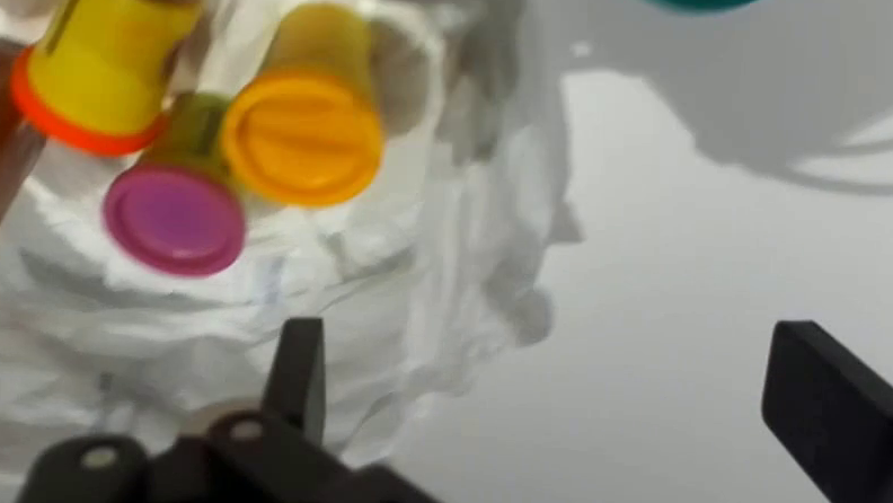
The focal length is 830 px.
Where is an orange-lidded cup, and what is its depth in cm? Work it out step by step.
Location: (301, 137)
Edge pixels: (288, 15), (310, 206)
Size in pixels = √((310 − 288)² + (206 − 15)²) = 192 px
True size ≈ 6.5 cm
Distance from the camera = focal length × true size / size in pixels = 830 × 6.5 / 192 = 28.1 cm
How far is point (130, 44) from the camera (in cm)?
25.5
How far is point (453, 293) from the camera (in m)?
0.289
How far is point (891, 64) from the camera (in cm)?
29.0
